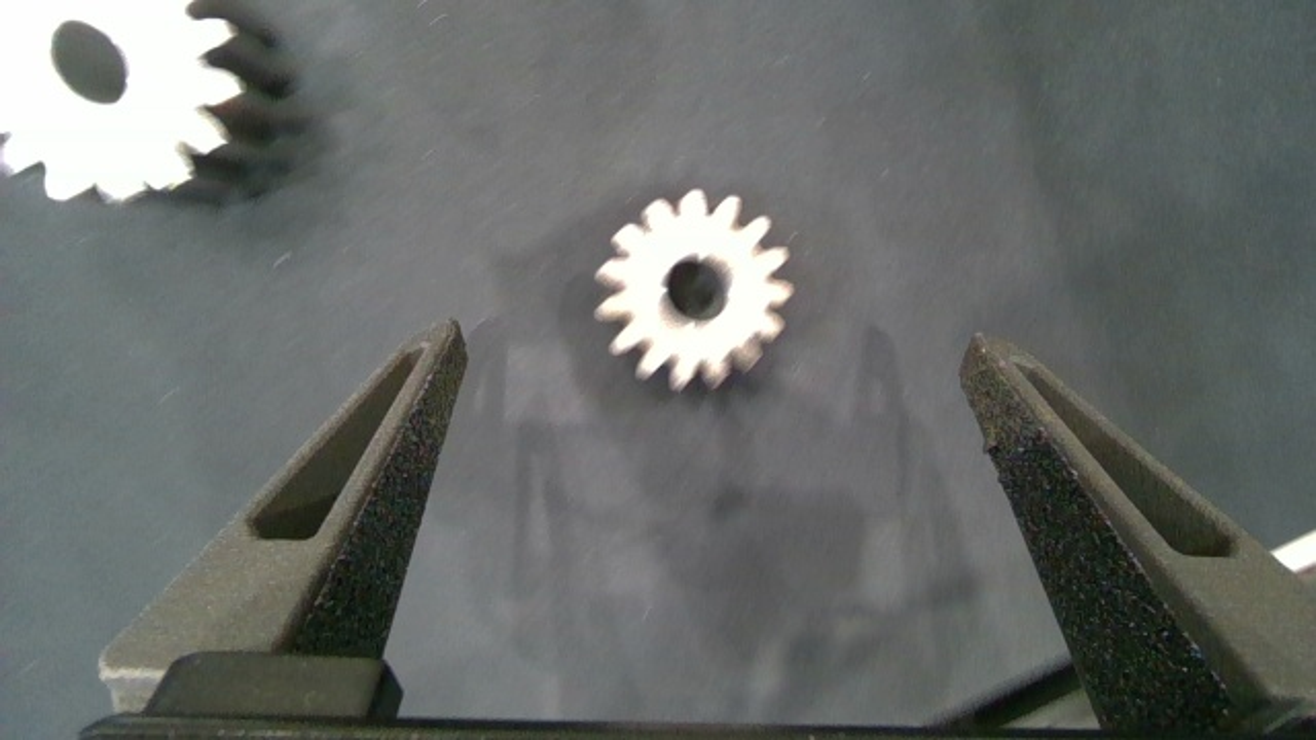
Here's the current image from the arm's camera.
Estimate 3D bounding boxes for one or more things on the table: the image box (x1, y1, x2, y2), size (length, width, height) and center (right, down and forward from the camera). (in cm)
1. small white gear: [594, 189, 794, 391]; [4.2, 4.0, 2.3]; [0.7, -1.9, 15.7] cm

